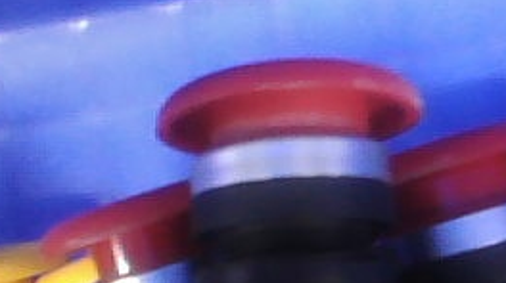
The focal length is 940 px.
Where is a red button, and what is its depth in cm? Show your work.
Pixel: (276, 98)
Edge pixels: (162, 111), (418, 93)
Size in pixels = sqrt((418 - 162)^2 + (111 - 93)^2) = 257 px
Real size: about 3.6 cm
Depth = focal length * real size / size in pixels = 940 * 3.6 / 257 = 13.2 cm
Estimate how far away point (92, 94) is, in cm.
20.7
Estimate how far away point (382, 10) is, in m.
0.195
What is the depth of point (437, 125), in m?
0.195
